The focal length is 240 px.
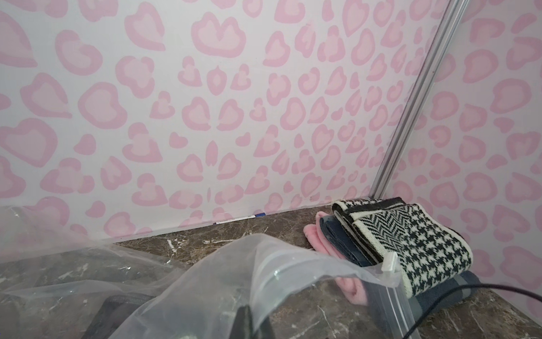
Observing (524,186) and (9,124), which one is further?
(524,186)

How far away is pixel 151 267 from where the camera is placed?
41.5cm

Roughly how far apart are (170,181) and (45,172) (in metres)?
0.202

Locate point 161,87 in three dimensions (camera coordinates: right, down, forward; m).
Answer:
(-0.191, -0.133, 0.415)

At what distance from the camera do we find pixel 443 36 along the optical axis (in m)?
0.679

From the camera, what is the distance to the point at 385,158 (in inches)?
32.36

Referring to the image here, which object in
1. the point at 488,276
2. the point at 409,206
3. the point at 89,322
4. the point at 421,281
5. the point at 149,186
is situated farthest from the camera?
the point at 488,276

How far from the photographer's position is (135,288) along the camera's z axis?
1.243ft

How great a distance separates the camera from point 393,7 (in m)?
0.591

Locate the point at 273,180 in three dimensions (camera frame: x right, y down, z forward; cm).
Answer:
(0.2, 2.9, 63.0)

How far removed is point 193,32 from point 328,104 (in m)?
0.346

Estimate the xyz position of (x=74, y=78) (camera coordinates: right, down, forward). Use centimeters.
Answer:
(-29.5, -12.8, 34.9)

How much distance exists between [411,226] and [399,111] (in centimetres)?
36.7

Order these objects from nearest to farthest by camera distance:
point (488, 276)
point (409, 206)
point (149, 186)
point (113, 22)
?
1. point (113, 22)
2. point (149, 186)
3. point (409, 206)
4. point (488, 276)

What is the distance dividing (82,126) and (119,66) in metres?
0.109

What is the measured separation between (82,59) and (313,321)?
524 mm

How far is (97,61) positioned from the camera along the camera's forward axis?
357 millimetres

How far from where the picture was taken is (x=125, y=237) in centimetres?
47.1

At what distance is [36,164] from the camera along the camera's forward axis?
0.362 m

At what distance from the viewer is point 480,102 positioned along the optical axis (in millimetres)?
646

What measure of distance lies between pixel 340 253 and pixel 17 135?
57.4 cm

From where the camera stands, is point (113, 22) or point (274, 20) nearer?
point (113, 22)

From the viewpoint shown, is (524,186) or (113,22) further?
(524,186)
